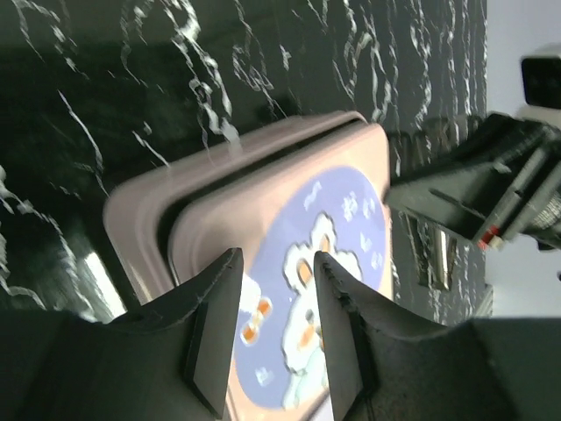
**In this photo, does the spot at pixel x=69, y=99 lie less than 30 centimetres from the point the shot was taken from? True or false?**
true

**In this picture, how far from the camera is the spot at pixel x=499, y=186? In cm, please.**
about 25 centimetres

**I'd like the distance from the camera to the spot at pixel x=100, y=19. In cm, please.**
about 17 centimetres

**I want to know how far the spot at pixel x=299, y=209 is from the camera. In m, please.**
about 0.19 metres

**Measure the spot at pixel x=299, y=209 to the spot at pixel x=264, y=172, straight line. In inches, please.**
about 1 inch

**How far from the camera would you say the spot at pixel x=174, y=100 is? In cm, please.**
about 21 centimetres

